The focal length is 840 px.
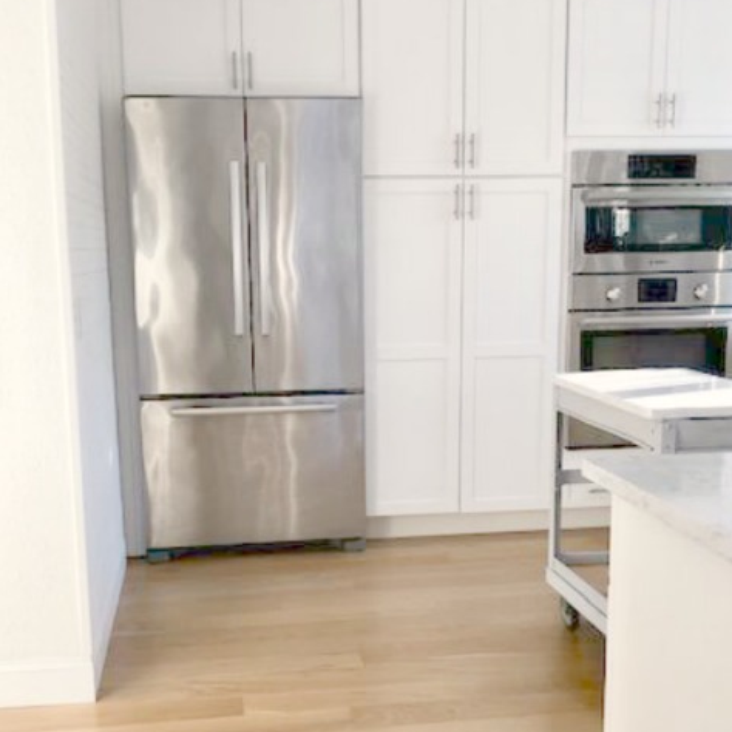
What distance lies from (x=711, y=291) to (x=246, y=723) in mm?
2629

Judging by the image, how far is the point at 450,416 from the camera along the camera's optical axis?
3.66 m

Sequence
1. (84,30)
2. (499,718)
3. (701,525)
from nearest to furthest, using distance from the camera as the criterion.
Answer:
(701,525) → (499,718) → (84,30)

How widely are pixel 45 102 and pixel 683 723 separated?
2.04m

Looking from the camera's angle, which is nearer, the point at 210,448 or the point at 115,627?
the point at 115,627

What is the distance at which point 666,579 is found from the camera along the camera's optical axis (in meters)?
1.18

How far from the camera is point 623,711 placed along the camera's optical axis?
1301 mm

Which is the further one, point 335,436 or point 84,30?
point 335,436

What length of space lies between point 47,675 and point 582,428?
233 centimetres

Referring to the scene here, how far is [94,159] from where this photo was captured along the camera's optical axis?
302 centimetres

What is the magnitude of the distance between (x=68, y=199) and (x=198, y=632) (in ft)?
4.95

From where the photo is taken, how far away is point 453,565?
3459mm

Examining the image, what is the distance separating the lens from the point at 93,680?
2.42 metres

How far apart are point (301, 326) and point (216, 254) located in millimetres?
447

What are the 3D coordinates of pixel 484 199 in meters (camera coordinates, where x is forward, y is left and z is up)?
(3.56, -0.50, 0.70)

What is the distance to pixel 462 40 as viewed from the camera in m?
3.45

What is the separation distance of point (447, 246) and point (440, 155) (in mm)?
379

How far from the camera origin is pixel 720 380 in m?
2.58

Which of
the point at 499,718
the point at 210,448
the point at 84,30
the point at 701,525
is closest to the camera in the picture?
the point at 701,525

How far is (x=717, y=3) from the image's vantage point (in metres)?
3.58

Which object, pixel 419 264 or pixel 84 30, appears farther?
pixel 419 264

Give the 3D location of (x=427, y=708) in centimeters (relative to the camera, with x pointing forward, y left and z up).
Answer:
(239, -17, -98)

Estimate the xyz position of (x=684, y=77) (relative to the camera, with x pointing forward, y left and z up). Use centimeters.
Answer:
(361, -136, 123)
